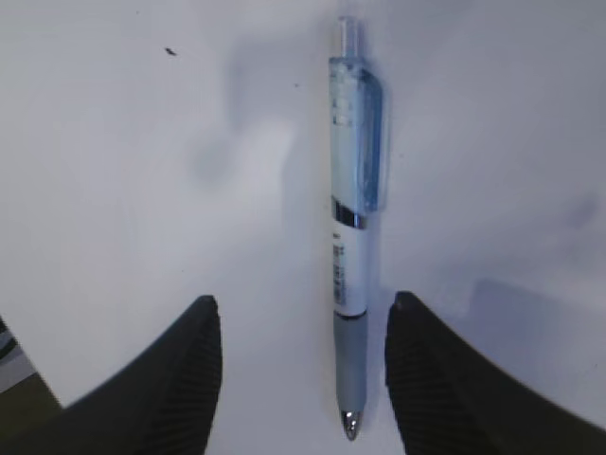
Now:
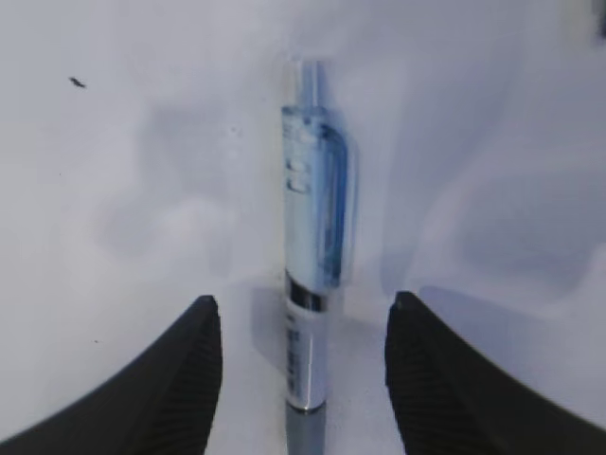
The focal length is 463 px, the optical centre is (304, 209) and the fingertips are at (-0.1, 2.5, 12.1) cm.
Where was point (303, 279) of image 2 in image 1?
[346, 200]
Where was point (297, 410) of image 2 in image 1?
[343, 318]
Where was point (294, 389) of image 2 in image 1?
[340, 298]
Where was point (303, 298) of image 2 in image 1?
[346, 217]
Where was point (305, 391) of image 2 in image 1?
[349, 299]
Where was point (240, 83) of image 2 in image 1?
[296, 43]
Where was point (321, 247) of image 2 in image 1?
[360, 175]
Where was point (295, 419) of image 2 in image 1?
[341, 325]
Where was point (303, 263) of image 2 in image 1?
[346, 187]
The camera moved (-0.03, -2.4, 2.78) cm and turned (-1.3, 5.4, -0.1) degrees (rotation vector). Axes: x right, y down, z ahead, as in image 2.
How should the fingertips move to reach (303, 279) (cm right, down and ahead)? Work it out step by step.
Same point in image 1: (346, 200)
Lens distortion: small
Corrected for the turn = (346, 200) rotated by (1.3, -5.4, 0.1) degrees = (302, 190)
Disparity in y = 190 - 279 = -89 px
Pixels from centre = 190 - 209 = -19 px
Depth = (focal length * move down - pixels from centre * move ahead) / disparity = (463 * (-2.4) - (-19) * 2.78) / (-89) = (-1111.2 - (-52.82)) / (-89) = -1058.38 / (-89) = 11.9 cm
Right of the camera = (x - centre x) * depth / focal length = (303 - 304) * 11.9 / 463 = 0.0 cm
Down from the camera = (y - centre y) * depth / focal length = (279 - 209) * 11.9 / 463 = 1.8 cm
From the fingertips = (right, down, depth) - fingertips = (0.0, 1.8, 11.9) - (-0.1, 2.5, 12.1) = (0.1, -0.7, -0.2) cm
Between the fingers? yes
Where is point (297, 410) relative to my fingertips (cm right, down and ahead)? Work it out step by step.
Same point in image 1: (343, 318)
Lens distortion: small
Corrected for the turn = (343, 318) rotated by (1.3, -5.4, 0.1) degrees = (299, 307)
Disparity in y = 307 - 410 = -103 px
Pixels from centre = 307 - 209 = 98 px
Depth = (focal length * move down - pixels from centre * move ahead) / disparity = (463 * (-2.4) - 98 * 2.78) / (-103) = (-1111.2 - 272.44) / (-103) = -1383.64 / (-103) = 13.4 cm
Right of the camera = (x - centre x) * depth / focal length = (297 - 304) * 13.4 / 463 = -0.2 cm
Down from the camera = (y - centre y) * depth / focal length = (410 - 209) * 13.4 / 463 = 5.8 cm
From the fingertips = (right, down, depth) - fingertips = (-0.2, 5.8, 13.4) - (-0.1, 2.5, 12.1) = (-0.1, 3.3, 1.3) cm
Between the fingers? no
